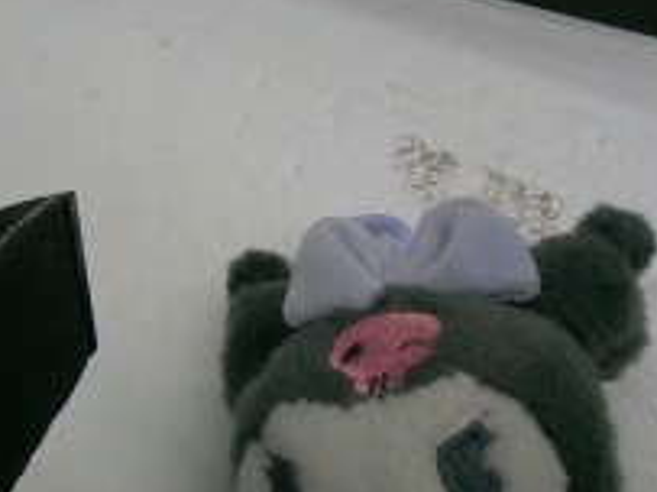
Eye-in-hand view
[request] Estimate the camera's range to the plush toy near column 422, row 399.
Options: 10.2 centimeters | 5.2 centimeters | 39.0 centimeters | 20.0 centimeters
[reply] 10.2 centimeters
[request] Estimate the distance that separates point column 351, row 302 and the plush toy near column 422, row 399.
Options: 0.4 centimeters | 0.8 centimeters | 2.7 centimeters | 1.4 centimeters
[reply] 2.7 centimeters
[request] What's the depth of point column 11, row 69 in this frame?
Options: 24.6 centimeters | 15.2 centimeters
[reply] 24.6 centimeters
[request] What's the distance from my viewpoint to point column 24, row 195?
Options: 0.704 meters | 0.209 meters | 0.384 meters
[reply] 0.209 meters
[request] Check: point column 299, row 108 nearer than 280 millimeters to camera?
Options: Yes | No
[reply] Yes
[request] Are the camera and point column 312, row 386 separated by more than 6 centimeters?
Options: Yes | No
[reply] Yes
